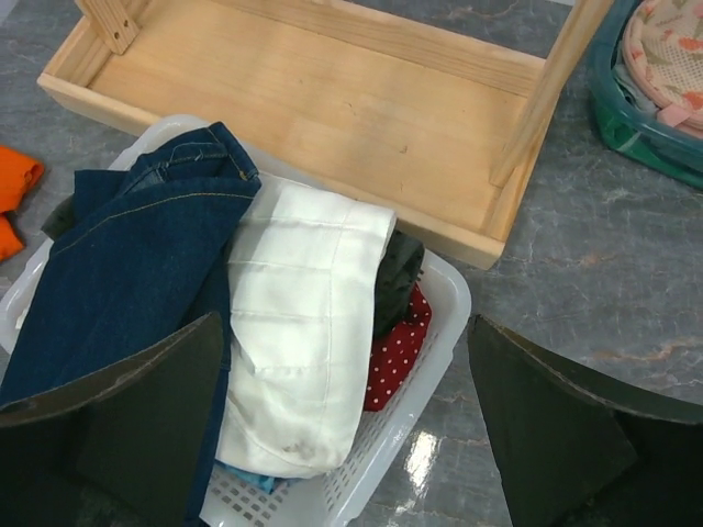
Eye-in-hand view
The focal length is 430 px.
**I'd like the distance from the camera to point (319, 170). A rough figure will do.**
0.50 metres.

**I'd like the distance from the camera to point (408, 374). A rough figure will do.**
0.36 metres.

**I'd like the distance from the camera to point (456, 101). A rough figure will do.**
0.51 metres.

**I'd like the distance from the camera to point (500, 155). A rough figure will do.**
0.49 metres.

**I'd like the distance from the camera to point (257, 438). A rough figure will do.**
0.33 metres.

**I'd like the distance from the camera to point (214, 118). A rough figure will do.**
0.53 metres.

